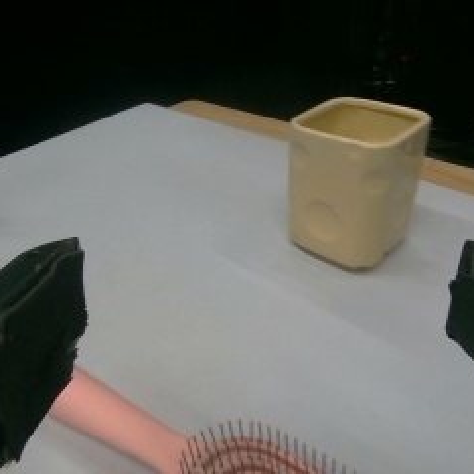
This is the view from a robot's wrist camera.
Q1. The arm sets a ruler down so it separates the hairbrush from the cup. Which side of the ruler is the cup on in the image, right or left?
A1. right

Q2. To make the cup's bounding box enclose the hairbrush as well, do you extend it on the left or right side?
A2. left

